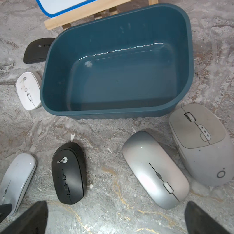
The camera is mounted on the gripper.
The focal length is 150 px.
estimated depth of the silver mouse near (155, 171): 212 millimetres
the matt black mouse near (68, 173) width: 59 millimetres
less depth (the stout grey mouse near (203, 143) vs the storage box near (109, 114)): The stout grey mouse
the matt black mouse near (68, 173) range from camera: 249 millimetres
